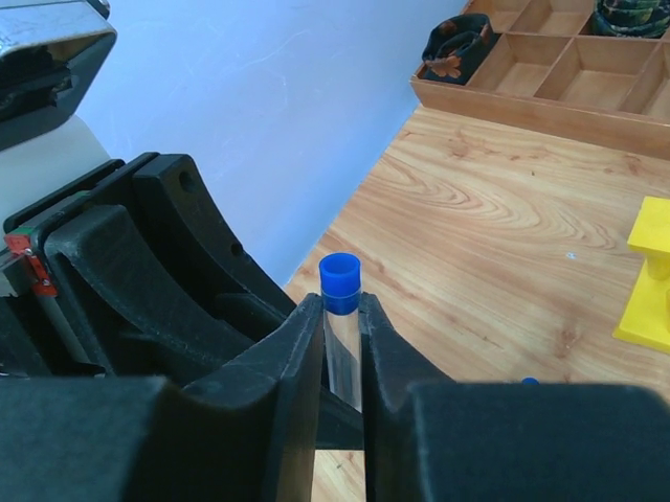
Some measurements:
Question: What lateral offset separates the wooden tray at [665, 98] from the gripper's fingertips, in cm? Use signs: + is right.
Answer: +30

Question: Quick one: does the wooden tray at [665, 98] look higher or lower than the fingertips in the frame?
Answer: higher

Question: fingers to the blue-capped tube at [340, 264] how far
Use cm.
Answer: 2

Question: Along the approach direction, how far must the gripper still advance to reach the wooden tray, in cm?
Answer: 30

